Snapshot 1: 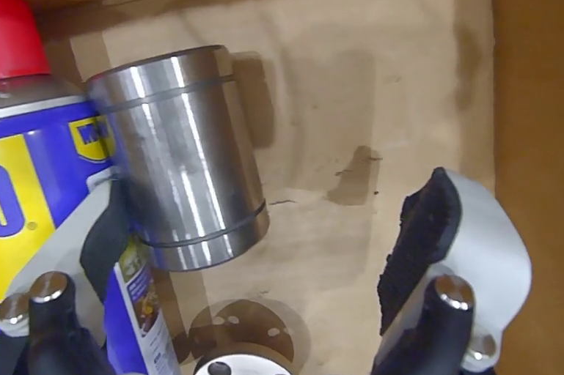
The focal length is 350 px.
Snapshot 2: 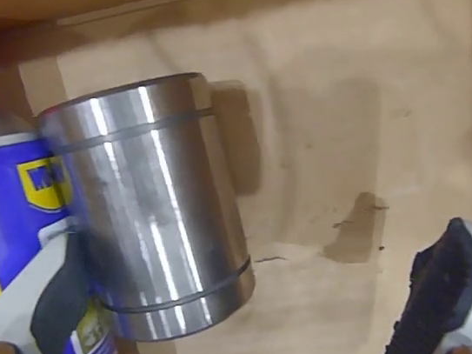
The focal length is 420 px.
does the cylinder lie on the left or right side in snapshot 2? left
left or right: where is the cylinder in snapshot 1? left
